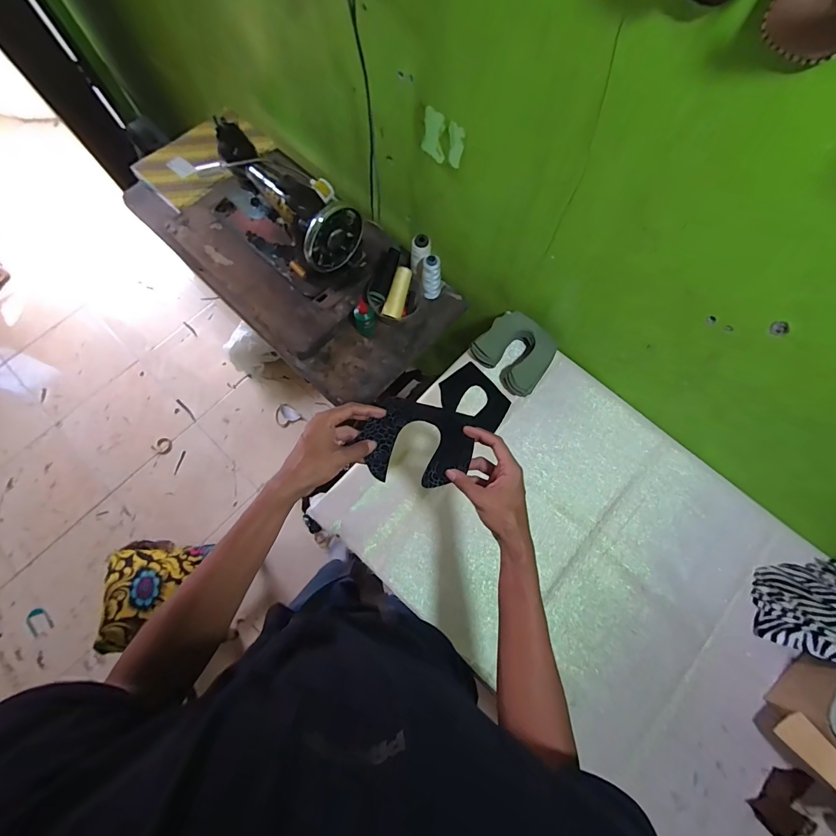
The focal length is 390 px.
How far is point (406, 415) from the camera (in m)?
0.516
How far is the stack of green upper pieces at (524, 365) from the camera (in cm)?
83.6
